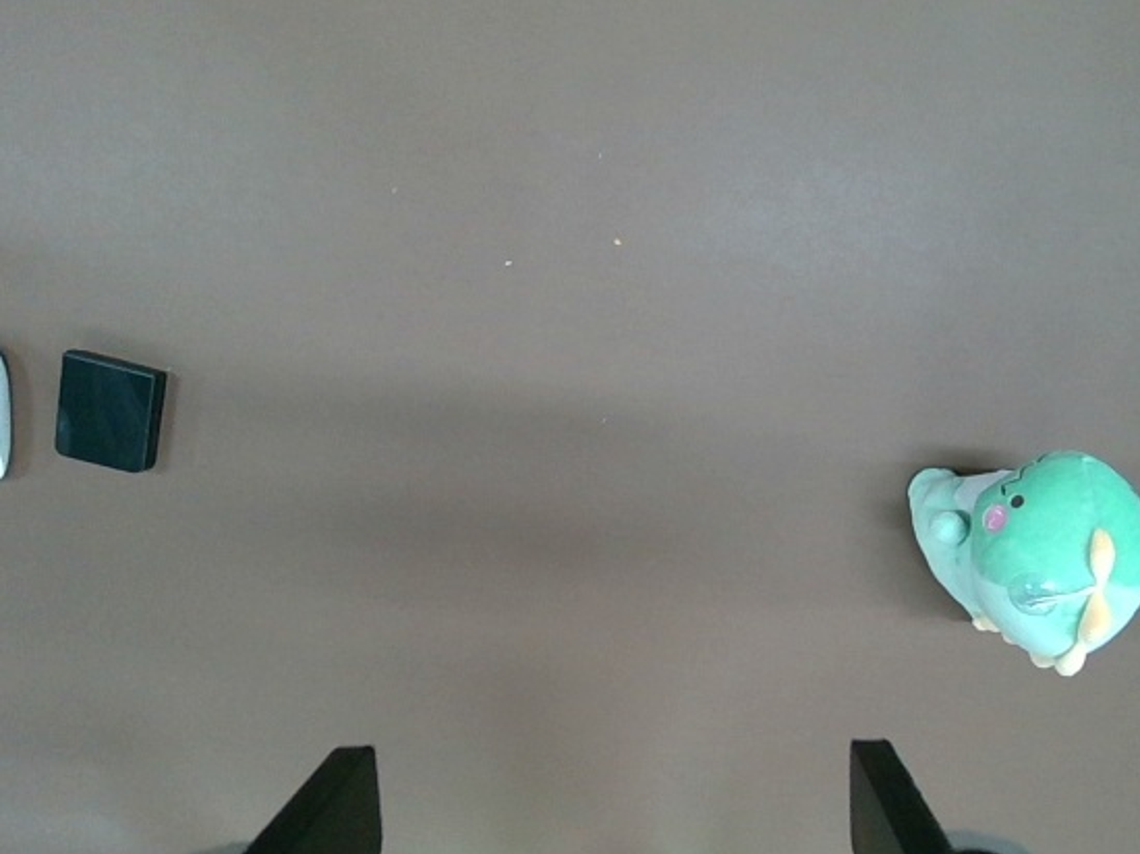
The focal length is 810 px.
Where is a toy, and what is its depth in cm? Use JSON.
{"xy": [1043, 546], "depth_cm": 45.8}
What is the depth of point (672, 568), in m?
0.647
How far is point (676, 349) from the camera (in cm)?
61.0
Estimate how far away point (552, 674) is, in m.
0.670
